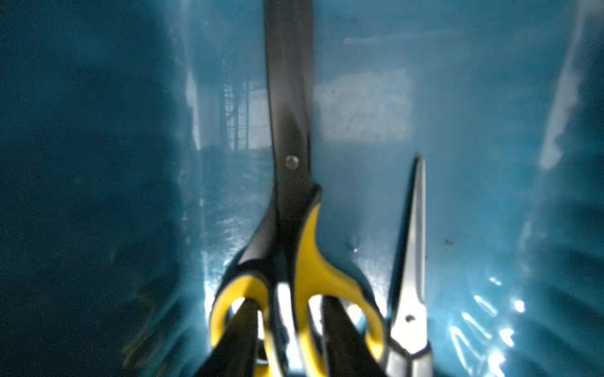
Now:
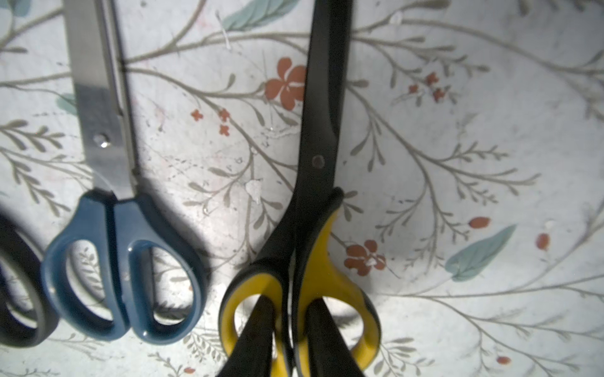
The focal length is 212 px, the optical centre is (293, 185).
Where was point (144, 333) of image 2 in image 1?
out of view
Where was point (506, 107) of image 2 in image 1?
out of view
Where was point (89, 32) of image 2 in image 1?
out of view
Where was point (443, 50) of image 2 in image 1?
out of view
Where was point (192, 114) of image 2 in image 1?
out of view
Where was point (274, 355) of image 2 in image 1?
on the gripper
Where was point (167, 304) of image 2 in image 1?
out of view
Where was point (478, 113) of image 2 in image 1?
out of view
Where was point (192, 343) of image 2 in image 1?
out of view
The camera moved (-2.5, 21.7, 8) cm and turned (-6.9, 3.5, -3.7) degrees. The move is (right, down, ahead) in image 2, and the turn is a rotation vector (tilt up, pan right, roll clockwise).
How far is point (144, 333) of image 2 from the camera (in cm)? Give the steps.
In image 1: out of view, so can't triangulate
Depth ≈ 10.0 cm
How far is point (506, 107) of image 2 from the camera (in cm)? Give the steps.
In image 1: out of view, so can't triangulate
Depth ≈ 7.5 cm
